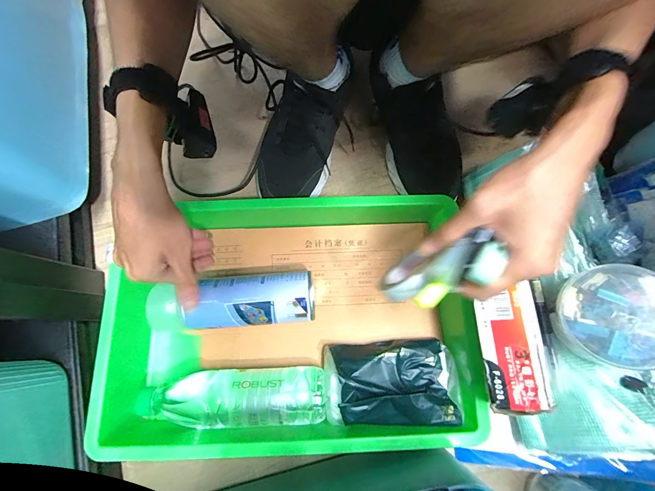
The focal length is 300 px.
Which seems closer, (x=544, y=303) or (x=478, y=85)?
(x=544, y=303)

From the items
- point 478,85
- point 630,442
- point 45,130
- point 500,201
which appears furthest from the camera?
point 478,85

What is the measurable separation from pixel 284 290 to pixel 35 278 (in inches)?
11.87

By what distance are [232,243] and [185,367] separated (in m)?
0.17

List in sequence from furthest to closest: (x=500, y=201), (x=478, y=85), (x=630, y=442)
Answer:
(x=478, y=85), (x=630, y=442), (x=500, y=201)

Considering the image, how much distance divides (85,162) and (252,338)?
1.088ft

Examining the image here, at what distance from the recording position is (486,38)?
9.63 inches

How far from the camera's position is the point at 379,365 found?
0.36 metres

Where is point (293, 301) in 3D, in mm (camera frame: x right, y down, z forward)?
(-41, 67, 356)

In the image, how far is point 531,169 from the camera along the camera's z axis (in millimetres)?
209

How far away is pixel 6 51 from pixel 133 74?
0.21 metres

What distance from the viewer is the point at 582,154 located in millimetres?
206

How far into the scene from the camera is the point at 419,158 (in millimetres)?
431

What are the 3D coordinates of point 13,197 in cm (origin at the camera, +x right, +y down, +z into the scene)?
(-36.6, -5.6, 35.3)

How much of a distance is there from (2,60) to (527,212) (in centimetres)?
53.6

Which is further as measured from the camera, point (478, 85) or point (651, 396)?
point (478, 85)

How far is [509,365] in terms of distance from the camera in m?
0.29

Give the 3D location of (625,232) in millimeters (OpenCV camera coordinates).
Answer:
(313, -13, 317)

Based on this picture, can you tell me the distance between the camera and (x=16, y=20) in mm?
354

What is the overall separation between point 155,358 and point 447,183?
1.533 ft

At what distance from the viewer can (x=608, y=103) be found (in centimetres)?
20.8

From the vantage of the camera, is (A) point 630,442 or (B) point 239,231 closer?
(A) point 630,442

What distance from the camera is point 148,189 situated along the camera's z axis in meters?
0.25
